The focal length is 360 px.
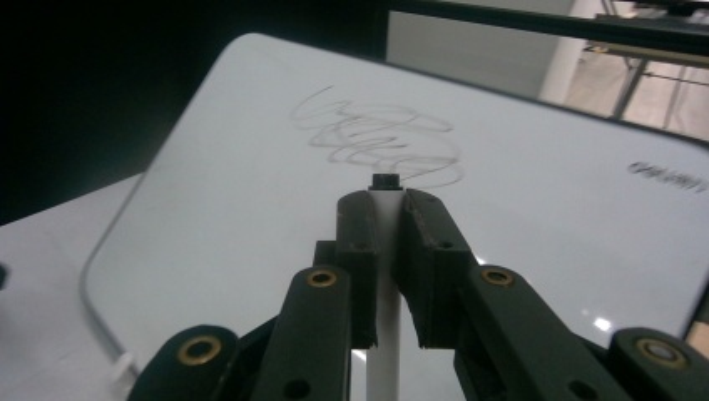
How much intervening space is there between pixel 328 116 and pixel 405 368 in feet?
0.600

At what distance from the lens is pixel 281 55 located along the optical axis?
1.075ft

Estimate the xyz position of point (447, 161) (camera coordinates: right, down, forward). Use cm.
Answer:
(5.8, -2.4, 22.6)

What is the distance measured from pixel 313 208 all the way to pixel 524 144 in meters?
0.140

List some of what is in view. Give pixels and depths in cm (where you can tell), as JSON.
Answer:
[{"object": "scribbled whiteboard", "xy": [251, 218], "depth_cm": 27.7}, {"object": "white marker", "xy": [383, 333]}]

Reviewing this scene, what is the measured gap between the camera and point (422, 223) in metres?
0.086

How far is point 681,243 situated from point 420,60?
1.678 m

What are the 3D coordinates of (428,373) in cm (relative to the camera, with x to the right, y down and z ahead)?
(3.9, 9.1, 19.0)

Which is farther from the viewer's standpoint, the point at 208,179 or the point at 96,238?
the point at 96,238

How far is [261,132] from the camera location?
11.96 inches

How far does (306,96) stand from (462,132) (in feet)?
0.437

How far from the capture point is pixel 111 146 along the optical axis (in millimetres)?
634

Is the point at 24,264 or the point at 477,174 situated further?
the point at 24,264

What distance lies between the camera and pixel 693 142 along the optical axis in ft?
0.580

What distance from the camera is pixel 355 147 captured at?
259 mm

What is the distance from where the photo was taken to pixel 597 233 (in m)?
0.179

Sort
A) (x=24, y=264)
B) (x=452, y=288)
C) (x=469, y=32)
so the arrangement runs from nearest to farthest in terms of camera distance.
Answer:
(x=452, y=288) → (x=24, y=264) → (x=469, y=32)

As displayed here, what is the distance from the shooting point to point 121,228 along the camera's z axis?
0.341 m
